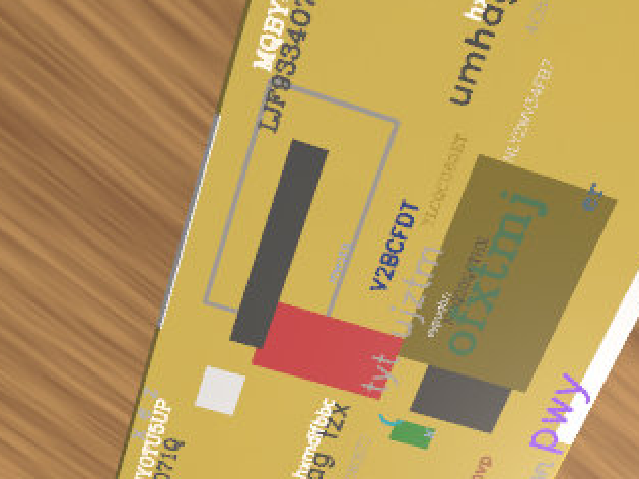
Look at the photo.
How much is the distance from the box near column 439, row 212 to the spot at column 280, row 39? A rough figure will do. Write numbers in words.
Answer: Four centimetres.
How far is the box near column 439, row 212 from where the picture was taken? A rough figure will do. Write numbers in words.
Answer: Eleven centimetres.
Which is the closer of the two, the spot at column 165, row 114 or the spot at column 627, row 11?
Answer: The spot at column 627, row 11.
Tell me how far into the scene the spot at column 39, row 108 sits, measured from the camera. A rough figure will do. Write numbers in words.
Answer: Nineteen centimetres.
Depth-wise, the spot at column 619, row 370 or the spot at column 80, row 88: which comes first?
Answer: The spot at column 80, row 88.
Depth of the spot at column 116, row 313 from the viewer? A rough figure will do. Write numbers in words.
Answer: Twenty-one centimetres.
